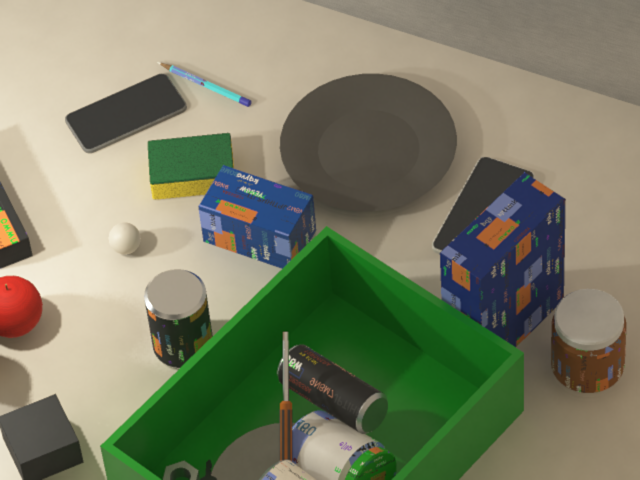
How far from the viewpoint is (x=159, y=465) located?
352.0 centimetres

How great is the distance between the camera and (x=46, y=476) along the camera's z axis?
11.543ft

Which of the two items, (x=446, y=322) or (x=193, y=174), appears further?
(x=193, y=174)

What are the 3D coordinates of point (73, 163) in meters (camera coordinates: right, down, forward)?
(-0.315, -0.098, 3.807)

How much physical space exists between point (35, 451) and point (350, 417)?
1.242 ft

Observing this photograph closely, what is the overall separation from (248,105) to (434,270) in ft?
1.17

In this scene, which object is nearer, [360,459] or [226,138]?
[360,459]

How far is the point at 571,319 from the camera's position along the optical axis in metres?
3.49

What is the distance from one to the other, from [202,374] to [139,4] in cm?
67.6

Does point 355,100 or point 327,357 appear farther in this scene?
point 355,100

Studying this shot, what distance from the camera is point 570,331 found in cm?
348.2

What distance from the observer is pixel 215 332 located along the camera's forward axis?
3.63m

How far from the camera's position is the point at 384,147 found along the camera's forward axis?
12.433ft

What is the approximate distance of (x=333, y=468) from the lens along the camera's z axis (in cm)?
339.0

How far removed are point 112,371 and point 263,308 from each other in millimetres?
215

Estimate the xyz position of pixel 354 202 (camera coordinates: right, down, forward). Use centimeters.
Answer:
(4.3, -4.7, 372.5)

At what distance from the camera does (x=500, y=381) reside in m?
3.43
